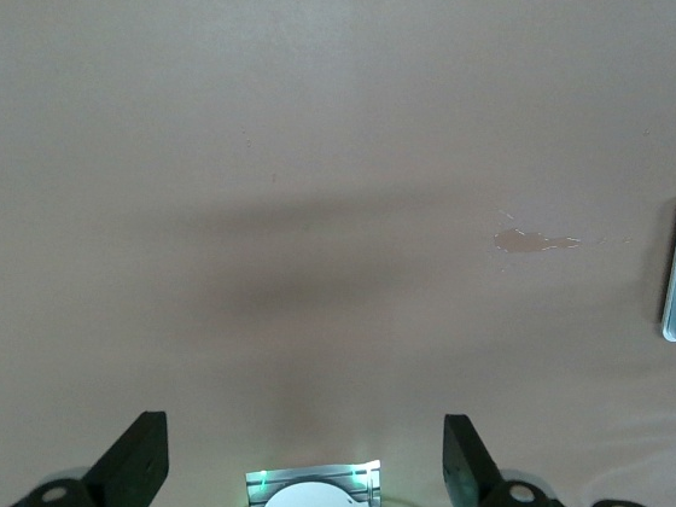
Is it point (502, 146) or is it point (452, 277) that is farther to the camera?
point (452, 277)

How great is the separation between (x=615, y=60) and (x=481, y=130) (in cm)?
16.7

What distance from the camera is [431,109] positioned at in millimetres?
527

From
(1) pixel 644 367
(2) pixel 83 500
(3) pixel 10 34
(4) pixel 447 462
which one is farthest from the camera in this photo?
(1) pixel 644 367

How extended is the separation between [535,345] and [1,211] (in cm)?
68.8

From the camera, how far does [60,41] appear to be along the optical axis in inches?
18.86

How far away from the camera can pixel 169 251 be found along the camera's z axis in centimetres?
56.1

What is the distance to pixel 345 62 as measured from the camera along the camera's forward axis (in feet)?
1.657

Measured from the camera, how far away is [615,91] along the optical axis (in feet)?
1.754

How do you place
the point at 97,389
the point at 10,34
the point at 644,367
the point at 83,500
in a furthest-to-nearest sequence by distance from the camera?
the point at 644,367, the point at 97,389, the point at 10,34, the point at 83,500

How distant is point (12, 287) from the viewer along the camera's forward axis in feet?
1.845

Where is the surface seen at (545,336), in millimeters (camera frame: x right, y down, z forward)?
(282, 113, 636)

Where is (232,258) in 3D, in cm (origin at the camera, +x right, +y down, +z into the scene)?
(-12.9, 0.7, 57.0)

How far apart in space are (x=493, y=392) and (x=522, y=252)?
0.209 m

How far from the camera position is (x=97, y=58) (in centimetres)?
48.7

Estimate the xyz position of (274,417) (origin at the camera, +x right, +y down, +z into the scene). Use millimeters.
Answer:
(-88, 226, 649)

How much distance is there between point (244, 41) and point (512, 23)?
0.953ft

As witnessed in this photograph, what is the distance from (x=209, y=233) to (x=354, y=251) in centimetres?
17.6

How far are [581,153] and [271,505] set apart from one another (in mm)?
631

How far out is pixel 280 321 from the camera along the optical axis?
1.974 ft

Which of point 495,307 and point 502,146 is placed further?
point 495,307

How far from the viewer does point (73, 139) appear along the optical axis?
51.2 cm

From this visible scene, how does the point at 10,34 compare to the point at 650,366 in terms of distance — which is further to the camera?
the point at 650,366
